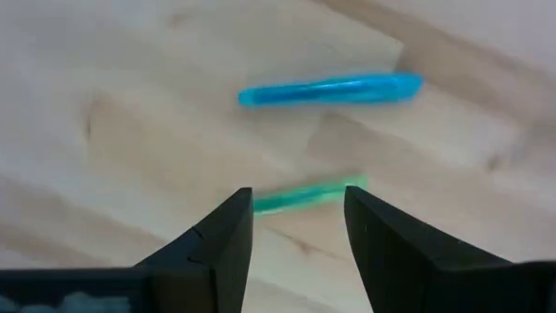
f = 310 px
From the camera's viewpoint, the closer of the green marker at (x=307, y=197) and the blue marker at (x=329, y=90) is the blue marker.
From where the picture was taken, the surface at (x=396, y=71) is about 14.5 cm away.
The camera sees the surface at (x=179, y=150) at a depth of 17.9 cm.
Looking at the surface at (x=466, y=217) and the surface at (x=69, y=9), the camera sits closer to the surface at (x=69, y=9).
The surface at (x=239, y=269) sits 8.2 cm from the camera.
